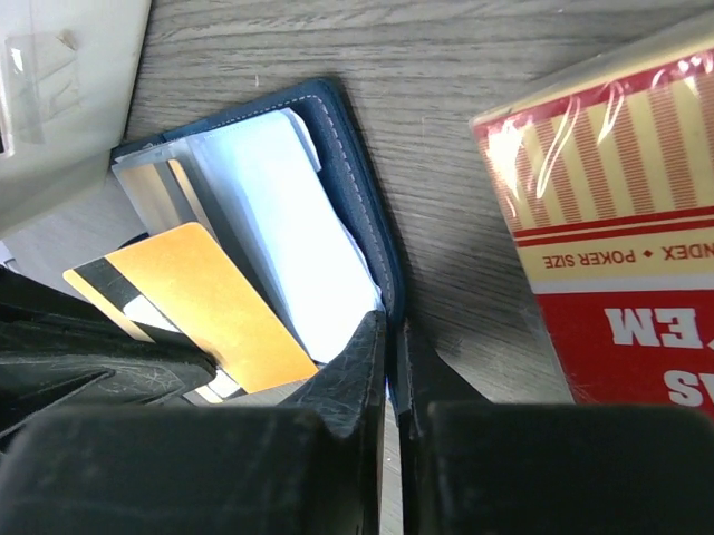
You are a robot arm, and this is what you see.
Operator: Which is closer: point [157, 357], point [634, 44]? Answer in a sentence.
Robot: The nearer one is point [634, 44].
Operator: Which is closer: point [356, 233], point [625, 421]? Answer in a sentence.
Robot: The nearer one is point [625, 421].
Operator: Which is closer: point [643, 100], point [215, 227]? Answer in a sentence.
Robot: The nearer one is point [643, 100].
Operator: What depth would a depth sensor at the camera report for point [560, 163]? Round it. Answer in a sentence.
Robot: I'd say 3 inches.
